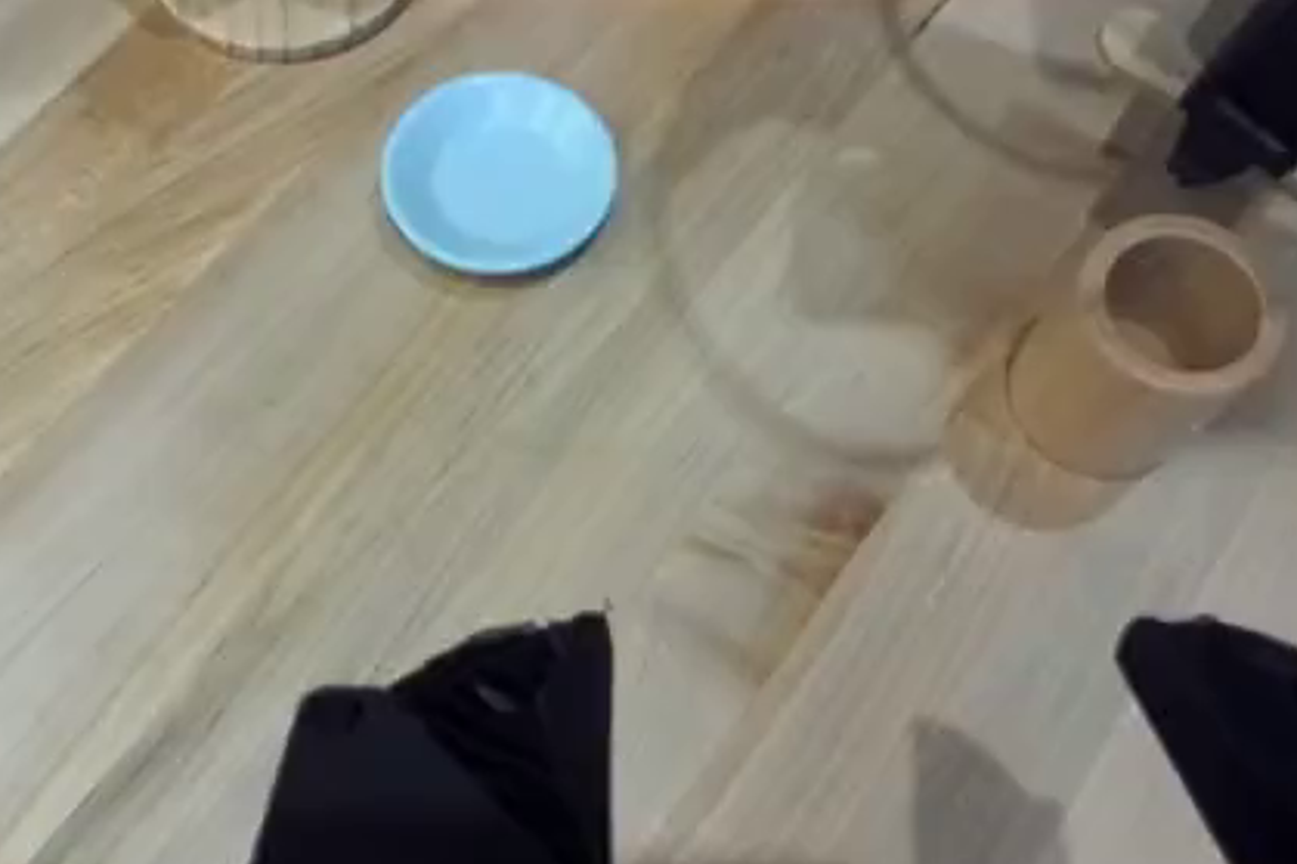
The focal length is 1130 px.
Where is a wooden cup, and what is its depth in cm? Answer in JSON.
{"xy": [1112, 360], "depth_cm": 30.9}
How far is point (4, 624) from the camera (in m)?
0.336
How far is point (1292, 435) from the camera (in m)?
0.364
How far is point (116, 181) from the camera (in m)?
0.386
